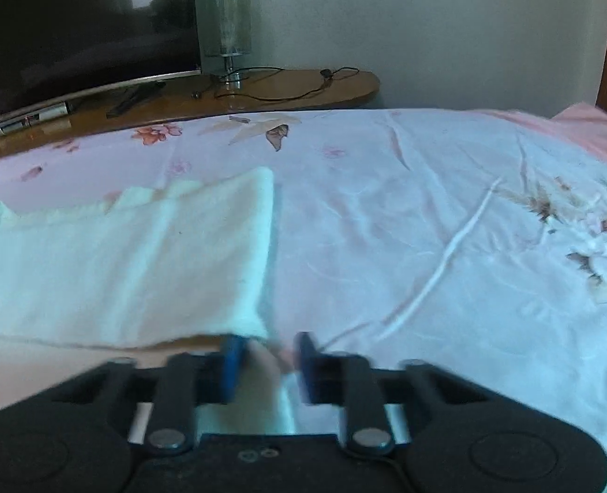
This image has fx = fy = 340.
- the cloth at (116, 267) distance from lens (cm): 19.6
- the cloth at (116, 267) / point (357, 412) distance (cm): 18.4
- depth of point (430, 334) (cm): 17.7
